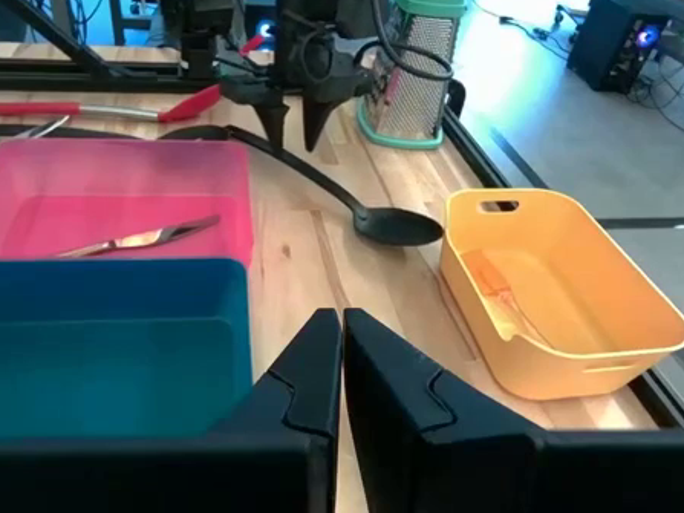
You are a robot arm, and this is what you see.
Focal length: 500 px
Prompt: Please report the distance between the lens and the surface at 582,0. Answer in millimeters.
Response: 3805 mm

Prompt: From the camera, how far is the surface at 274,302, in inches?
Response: 18.3 in

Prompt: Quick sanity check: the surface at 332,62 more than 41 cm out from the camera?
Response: yes

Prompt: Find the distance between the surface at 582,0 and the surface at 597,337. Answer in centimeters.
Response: 417.3 cm

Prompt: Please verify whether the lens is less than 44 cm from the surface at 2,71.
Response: no

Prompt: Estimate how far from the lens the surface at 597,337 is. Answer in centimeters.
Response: 47.0 cm

